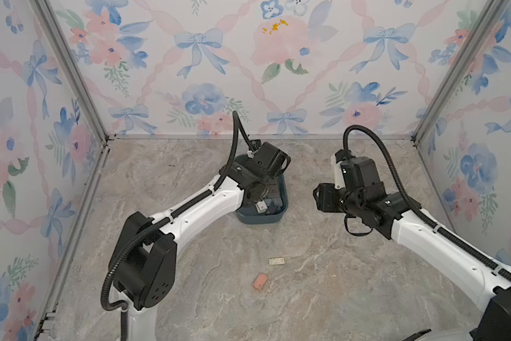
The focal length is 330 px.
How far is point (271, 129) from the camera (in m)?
1.245
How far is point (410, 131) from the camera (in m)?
1.251
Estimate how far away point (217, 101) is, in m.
1.145
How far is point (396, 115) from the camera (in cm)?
119.3
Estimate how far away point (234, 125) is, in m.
0.643
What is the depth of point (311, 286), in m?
0.884
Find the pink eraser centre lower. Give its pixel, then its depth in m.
(261, 278), 0.889 m
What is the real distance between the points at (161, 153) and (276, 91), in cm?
45.6
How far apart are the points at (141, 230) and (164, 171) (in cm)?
65.0
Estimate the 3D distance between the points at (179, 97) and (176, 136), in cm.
18.2
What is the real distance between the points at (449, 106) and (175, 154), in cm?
94.5
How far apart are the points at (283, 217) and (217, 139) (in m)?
0.401
